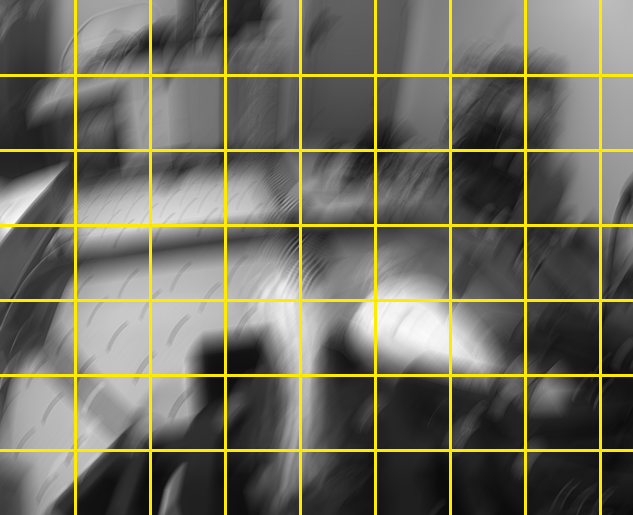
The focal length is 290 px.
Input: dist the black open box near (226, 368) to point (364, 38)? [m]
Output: I'd say 2.49 metres.
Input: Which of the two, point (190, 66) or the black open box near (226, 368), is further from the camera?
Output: Point (190, 66), by depth.
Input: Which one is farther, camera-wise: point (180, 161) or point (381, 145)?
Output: Point (381, 145) is farther.
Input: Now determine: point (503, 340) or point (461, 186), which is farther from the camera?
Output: Point (461, 186) is the farther one.
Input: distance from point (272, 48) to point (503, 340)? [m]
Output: Close to 1.90 metres.
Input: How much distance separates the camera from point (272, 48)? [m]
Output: About 1.45 metres from the camera.
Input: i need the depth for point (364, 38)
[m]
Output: Roughly 1.82 metres from the viewpoint.
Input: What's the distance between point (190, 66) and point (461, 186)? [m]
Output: 1.74 metres
